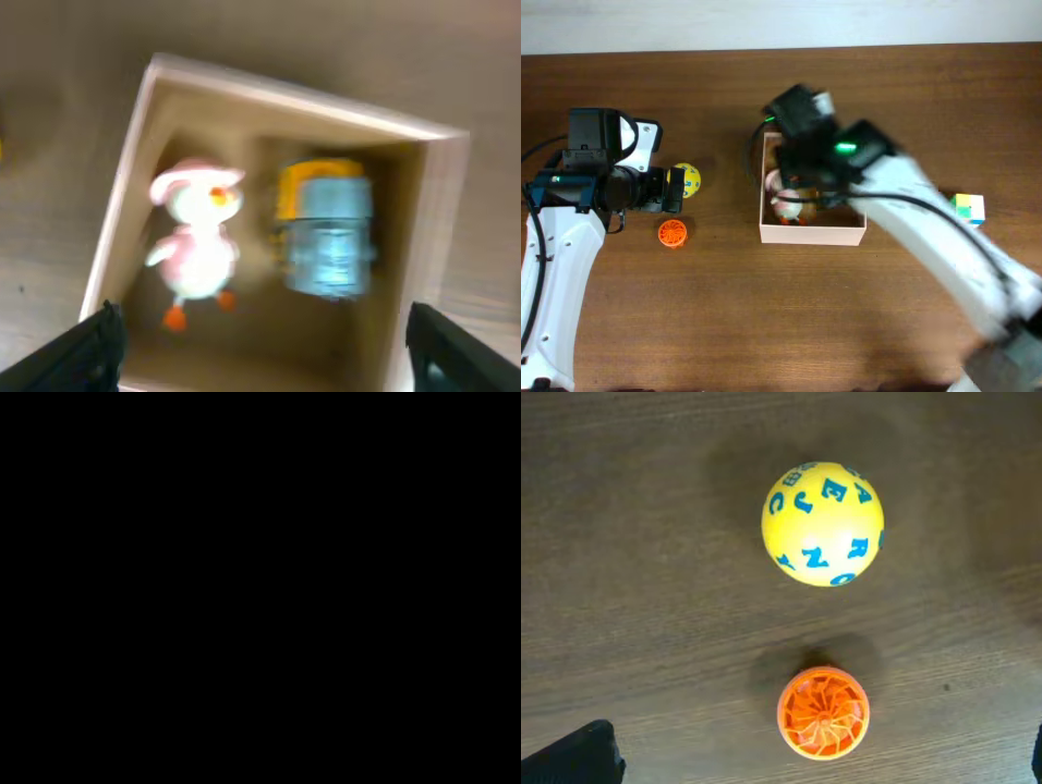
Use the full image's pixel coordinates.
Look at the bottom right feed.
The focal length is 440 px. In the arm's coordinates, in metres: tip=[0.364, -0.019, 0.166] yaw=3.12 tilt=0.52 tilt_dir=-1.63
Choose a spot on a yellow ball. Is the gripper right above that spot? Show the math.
Yellow ball: pixel (822, 522)
Going straight down, the gripper lands at: (823, 665)
Gap right in the picture ≈ -0.002 m
Gap up in the picture ≈ 0.073 m
Picture right, in the arm's axes = (cos(yaw), sin(yaw)) = (cos(3.12), sin(3.12)) = (-1.000, 0.022)
Picture up, in the arm's axes = (-sin(yaw), cos(yaw)) = (-0.022, -1.000)
Move = gap right · picture right + gap up · picture up = -0.002 · (-1.000, 0.022) + 0.073 · (-0.022, -1.000) = (0.000, -0.073) m
New position = tip + move = (0.364, -0.019) + (0.000, -0.073) = (0.364, -0.092) m
Length of the move = √(0.000² + (-0.073)²) = 0.073 m
Lined up (within 0.02 m)? 0.073 ≥ 0.02, so no
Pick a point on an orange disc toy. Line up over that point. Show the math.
Orange disc toy: pixel (824, 711)
Going straight down, the gripper lands at: (823, 665)
Gap right in the picture ≈ 0.001 m
Gap up in the picture ≈ -0.024 m
Picture right, in the arm's axes = (cos(yaw), sin(yaw)) = (cos(3.12), sin(3.12)) = (-1.000, 0.022)
Picture up, in the arm's axes = (-sin(yaw), cos(yaw)) = (-0.022, -1.000)
Move = gap right · picture right + gap up · picture up = 0.001 · (-1.000, 0.022) + (-0.024) · (-0.022, -1.000) = (0.000, 0.024) m
New position = tip + move = (0.364, -0.019) + (0.000, 0.024) = (0.364, 0.005) m
Length of the move = √(0.000² + 0.024²) = 0.024 m
Lined up before the move (within 0.02 m)? 0.024 ≥ 0.02, so no
